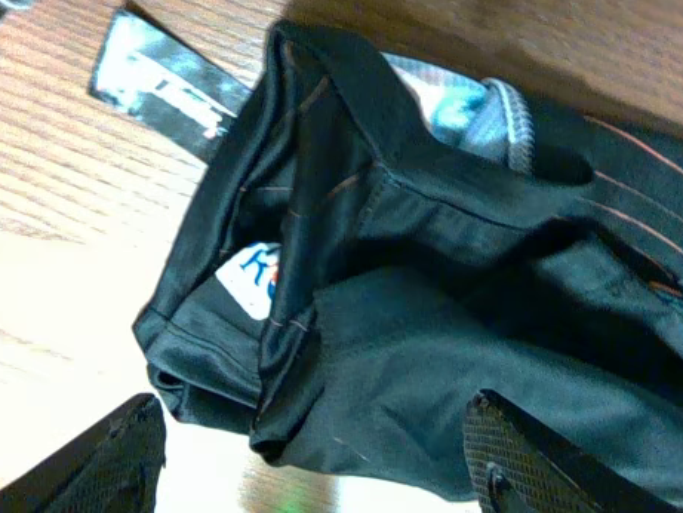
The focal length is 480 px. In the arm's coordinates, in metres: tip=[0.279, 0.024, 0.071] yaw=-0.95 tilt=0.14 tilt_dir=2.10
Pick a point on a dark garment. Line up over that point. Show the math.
Dark garment: pixel (477, 276)
Where the gripper would land: (333, 302)
Gap right in the image ≈ 0.041 m
Gap up in the image ≈ 0.003 m
Image right, in the arm's axes = (cos(yaw), sin(yaw)) = (cos(-0.95), sin(-0.95)) = (0.582, -0.813)
Image up, in the arm's axes = (-sin(yaw), cos(yaw)) = (0.813, 0.582)
Move = gap right * image right + gap up * image up = 0.041 * (0.582, -0.813) + 0.003 * (0.813, 0.582) = (0.026, -0.032) m
New position = tip + move = (0.279, 0.024) + (0.026, -0.032) = (0.305, -0.008) m
Distance to move = sqrt(0.026^2 + (-0.032)^2) = 0.041 m
Lined up before moving (within 0.02 m)? 0.041 >= 0.02, so no
